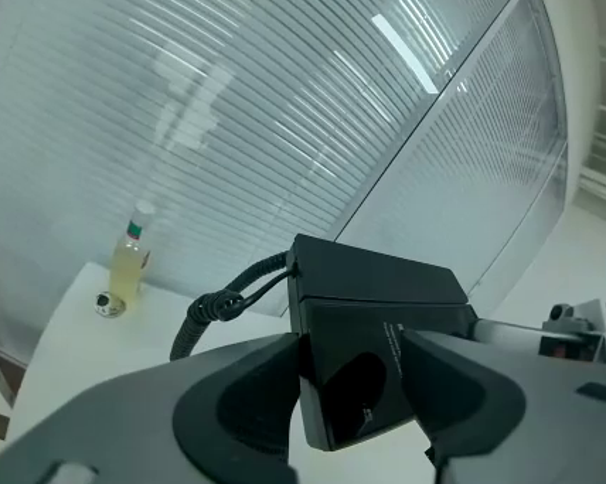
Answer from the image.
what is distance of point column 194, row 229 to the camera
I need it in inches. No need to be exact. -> 18 inches
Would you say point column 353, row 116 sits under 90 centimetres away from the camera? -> yes
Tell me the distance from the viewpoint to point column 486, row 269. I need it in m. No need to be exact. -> 0.98 metres
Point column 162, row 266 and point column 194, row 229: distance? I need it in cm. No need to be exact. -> 13 centimetres
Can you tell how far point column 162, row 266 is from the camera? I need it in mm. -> 487 millimetres
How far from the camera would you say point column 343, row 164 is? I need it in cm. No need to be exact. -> 48 centimetres
